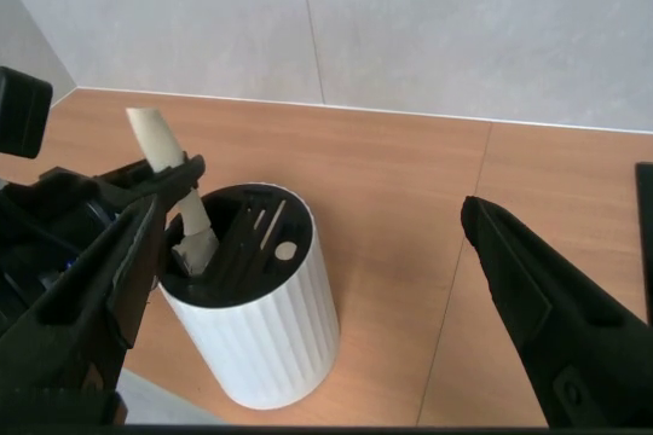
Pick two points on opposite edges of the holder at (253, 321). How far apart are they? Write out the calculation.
Physical size ≈ 23.8 cm
Edges: (223, 187), (273, 408)
Size in pixels = √((273 − 223)² + (408 − 187)²) = 227 px
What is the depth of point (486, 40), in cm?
55.2
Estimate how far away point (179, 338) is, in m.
0.539
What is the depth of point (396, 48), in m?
0.616
